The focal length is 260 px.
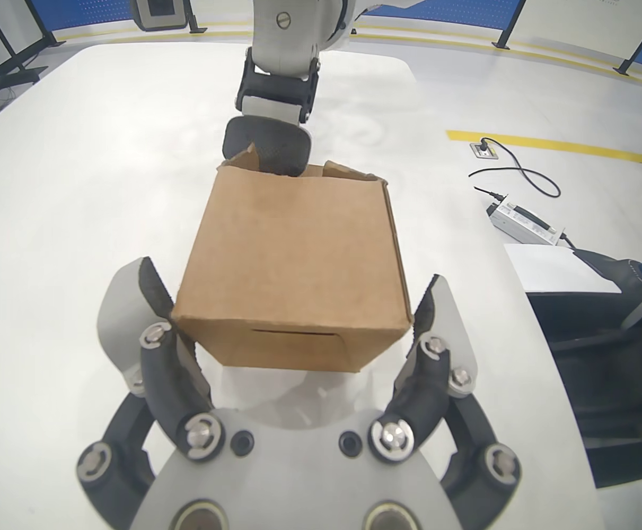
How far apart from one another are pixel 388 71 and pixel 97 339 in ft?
1.70

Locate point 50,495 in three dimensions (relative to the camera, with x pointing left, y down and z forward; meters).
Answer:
(0.134, 0.116, 0.098)

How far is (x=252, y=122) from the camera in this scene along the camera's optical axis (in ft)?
0.53

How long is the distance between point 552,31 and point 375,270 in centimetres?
398.4

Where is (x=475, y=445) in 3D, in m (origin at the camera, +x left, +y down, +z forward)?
(-0.042, 0.049, 0.068)

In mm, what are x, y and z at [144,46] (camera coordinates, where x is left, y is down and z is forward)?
(311, -389, 399)

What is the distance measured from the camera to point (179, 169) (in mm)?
234

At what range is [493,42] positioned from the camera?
7.878 ft

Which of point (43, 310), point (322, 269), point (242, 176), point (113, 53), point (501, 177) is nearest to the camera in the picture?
point (322, 269)

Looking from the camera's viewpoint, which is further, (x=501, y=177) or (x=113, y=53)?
(x=501, y=177)

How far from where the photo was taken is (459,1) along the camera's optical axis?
7.007 ft

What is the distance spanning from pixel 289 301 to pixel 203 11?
10.585ft

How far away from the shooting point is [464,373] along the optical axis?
82mm

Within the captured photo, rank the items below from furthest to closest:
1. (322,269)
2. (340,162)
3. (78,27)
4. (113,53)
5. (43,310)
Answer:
(78,27), (113,53), (340,162), (43,310), (322,269)

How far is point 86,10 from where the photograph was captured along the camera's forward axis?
1.90 metres

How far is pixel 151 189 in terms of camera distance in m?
0.22

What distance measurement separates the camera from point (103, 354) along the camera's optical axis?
0.457 feet

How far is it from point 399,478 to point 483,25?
3.56m

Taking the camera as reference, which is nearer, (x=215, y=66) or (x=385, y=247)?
(x=385, y=247)

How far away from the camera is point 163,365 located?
7.0 centimetres

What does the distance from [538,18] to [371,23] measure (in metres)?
1.63

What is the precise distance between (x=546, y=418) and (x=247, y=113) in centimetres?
26.8

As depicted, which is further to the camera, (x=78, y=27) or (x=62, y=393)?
(x=78, y=27)
